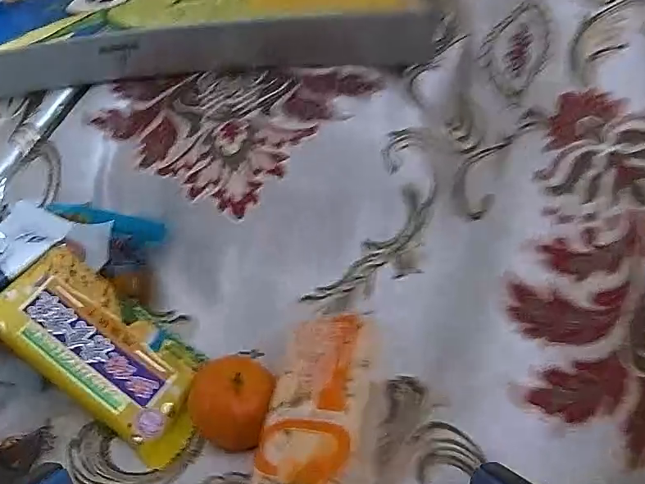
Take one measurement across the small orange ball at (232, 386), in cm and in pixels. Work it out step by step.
Physical size ≈ 3.6 cm
Endpoints: (216, 446), (241, 355)
Size in the image = √((241 − 216)² + (446 − 355)²) = 94 px
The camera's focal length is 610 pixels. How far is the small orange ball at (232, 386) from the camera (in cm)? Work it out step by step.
Distance from the camera = focal length × physical size / size in the image = 610 × 3.6 / 94 = 23.4 cm
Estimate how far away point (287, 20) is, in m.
0.309
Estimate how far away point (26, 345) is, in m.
0.244
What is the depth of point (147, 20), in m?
0.388
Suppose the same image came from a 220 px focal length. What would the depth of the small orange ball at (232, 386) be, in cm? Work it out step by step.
Distance from the camera = focal length × physical size / size in the image = 220 × 3.6 / 94 = 8.4 cm
